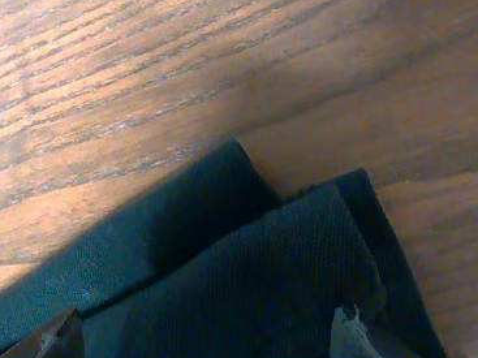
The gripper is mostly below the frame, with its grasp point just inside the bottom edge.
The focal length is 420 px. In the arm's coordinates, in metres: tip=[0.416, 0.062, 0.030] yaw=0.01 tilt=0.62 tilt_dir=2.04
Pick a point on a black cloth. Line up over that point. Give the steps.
Black cloth: pixel (206, 281)
Spot straight below the gripper: (227, 323)
Offset right in the image ~ -0.006 m
Offset up in the image ~ 0.011 m
Image right, in the arm's axes = (cos(yaw), sin(yaw)) = (cos(0.01), sin(0.01)) = (1.000, 0.010)
Image up, in the arm's axes = (-sin(yaw), cos(yaw)) = (-0.010, 1.000)
Move = offset right * image right + offset up * image up = -0.006 * (1.000, 0.010) + 0.011 * (-0.010, 1.000) = (-0.006, 0.011) m
New position = tip + move = (0.416, 0.062) + (-0.006, 0.011) = (0.410, 0.073) m
Distance to move = sqrt((-0.006)**2 + 0.011**2) = 0.013 m
Lined up before the move (within 0.02 m)? 0.013 < 0.02, so yes
